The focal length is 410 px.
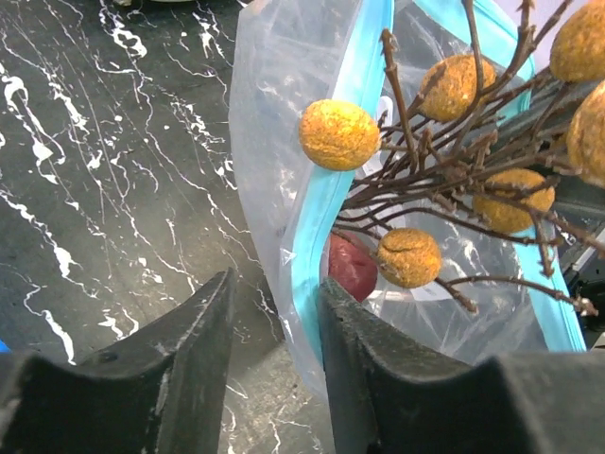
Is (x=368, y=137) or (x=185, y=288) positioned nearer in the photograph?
(x=368, y=137)

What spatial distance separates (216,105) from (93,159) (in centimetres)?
14.4

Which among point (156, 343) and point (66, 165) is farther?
point (66, 165)

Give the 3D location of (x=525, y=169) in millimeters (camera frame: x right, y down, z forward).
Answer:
(78, -20, 147)

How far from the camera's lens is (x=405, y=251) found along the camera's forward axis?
0.474 feet

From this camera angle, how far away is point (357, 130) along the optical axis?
11.3 centimetres

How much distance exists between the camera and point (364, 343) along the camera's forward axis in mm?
82

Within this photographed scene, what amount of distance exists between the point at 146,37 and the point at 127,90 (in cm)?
7.4

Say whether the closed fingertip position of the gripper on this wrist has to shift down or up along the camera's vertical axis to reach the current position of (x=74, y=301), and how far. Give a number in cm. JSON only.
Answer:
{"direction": "down", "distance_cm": 4.5}

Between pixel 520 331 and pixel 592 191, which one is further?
pixel 520 331

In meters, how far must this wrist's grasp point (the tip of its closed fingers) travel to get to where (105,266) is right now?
0.275

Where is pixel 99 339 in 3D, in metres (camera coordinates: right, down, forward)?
(-0.177, 0.098, 0.345)

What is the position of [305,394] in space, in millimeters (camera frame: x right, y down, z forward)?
(3, 162, 394)

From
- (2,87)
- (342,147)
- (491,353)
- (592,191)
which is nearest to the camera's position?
(342,147)

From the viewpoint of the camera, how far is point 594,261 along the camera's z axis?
22.47 inches

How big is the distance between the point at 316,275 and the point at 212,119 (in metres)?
0.354

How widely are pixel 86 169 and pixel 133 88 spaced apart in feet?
0.346

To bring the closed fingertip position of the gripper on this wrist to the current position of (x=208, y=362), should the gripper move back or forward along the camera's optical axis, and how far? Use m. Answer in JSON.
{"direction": "back", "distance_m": 0.050}

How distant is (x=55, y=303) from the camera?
1.117ft

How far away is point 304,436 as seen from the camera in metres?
0.382

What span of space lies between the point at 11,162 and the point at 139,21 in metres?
0.212

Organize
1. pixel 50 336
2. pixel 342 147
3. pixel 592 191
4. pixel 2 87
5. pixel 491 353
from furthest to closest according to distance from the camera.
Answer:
pixel 491 353
pixel 2 87
pixel 50 336
pixel 592 191
pixel 342 147

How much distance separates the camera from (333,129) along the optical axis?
0.112 metres

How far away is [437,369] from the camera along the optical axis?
0.225 ft

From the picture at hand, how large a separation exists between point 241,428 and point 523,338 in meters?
0.354

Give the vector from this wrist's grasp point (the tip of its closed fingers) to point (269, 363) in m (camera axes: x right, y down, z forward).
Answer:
(-0.021, 0.111, 0.242)

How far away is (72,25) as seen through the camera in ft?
1.382
